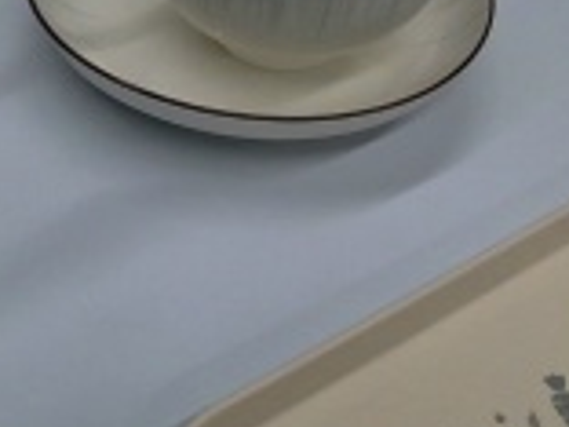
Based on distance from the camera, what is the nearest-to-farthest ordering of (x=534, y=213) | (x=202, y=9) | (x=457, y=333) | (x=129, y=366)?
(x=129, y=366) < (x=457, y=333) < (x=202, y=9) < (x=534, y=213)

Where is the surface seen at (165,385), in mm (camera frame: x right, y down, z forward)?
(-34, 49, 222)

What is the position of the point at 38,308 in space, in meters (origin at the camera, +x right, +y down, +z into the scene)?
(-0.075, 0.029, 0.231)

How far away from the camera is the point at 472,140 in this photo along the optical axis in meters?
0.310

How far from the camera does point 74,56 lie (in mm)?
267

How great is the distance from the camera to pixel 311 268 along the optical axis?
0.849 feet

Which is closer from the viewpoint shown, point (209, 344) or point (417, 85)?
point (209, 344)

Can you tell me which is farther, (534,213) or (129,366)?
(534,213)

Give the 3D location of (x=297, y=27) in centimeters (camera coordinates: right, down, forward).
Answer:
(0.3, -6.0, 26.5)

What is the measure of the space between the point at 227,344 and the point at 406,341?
0.053 meters

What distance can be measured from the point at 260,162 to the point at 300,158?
0.015 meters

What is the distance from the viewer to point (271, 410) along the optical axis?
0.217m

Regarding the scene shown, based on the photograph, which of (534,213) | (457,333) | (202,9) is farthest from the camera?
(534,213)

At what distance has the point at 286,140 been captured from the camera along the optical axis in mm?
296

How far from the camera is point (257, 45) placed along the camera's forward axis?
0.277m

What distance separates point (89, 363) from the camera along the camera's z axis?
222mm

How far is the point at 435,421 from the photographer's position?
226 mm

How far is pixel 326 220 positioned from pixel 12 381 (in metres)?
0.117

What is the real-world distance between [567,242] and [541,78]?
9.0 centimetres

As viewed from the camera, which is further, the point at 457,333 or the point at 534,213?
the point at 534,213

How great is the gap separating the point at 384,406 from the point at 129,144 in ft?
0.423

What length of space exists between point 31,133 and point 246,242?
90 millimetres

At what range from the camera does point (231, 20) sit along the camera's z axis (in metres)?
0.266
